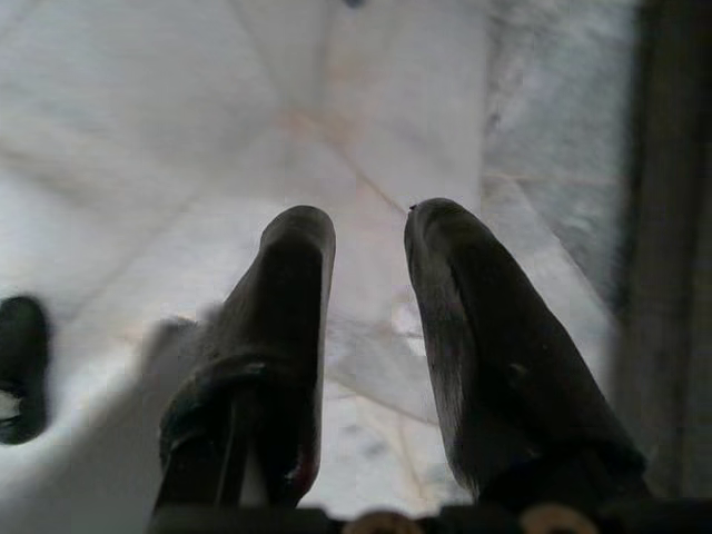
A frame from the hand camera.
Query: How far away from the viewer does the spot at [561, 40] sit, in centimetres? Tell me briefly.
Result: Estimated at 74.0 centimeters.
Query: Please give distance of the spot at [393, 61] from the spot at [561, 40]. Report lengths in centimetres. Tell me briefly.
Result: Looks like 29.8 centimeters.
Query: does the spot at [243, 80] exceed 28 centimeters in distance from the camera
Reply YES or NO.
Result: YES
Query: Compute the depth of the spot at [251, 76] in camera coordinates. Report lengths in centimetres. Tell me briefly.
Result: Depth: 65.4 centimeters.
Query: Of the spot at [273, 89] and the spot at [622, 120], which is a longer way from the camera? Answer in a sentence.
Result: The spot at [622, 120] is more distant.
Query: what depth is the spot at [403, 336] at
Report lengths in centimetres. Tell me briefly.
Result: 70.1 centimeters, roughly.
